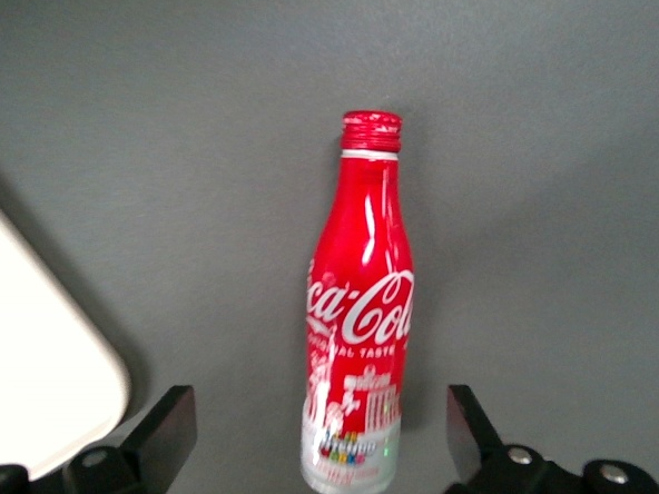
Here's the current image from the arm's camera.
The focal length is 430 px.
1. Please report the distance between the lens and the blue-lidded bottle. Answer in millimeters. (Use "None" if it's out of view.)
None
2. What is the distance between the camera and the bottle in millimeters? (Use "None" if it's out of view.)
~182 mm.
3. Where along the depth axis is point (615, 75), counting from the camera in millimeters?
~216 mm.
